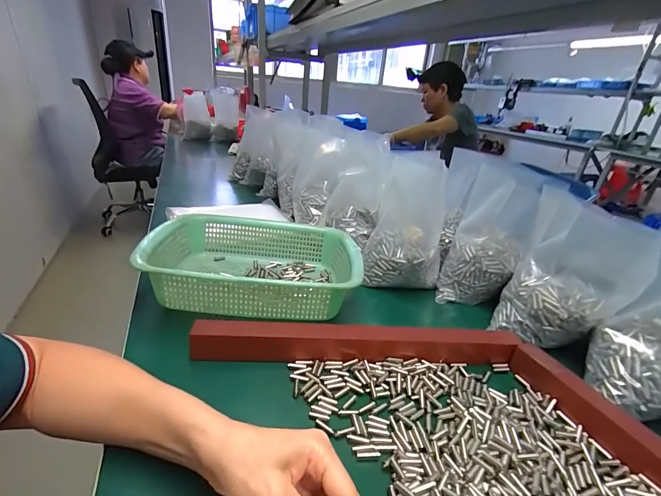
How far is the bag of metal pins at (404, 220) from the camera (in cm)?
56.0
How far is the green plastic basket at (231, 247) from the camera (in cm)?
50.3
